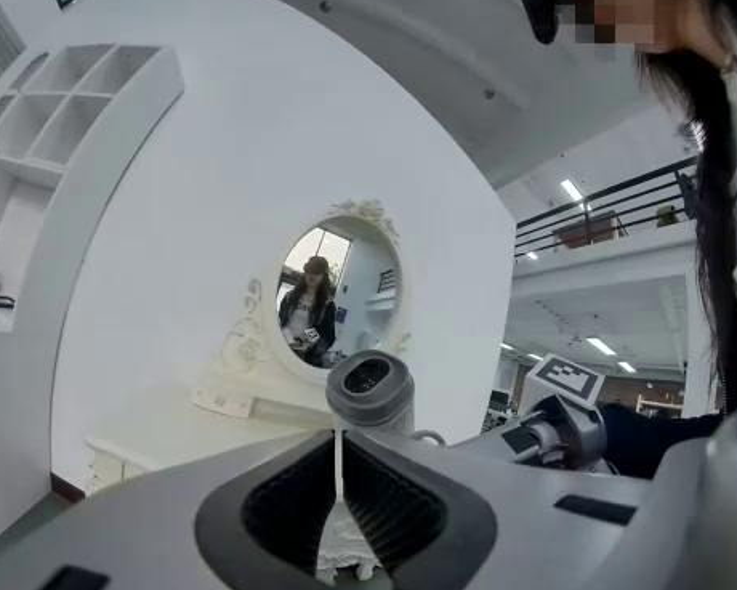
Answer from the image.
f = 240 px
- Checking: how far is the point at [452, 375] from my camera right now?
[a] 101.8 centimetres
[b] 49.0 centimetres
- a
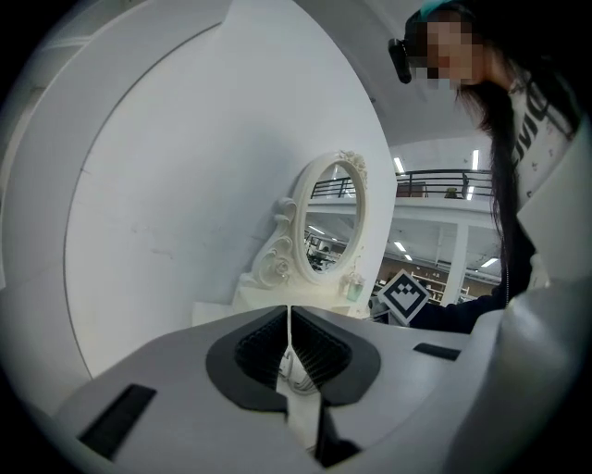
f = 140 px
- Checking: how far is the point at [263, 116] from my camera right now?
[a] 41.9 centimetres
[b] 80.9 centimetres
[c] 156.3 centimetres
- a
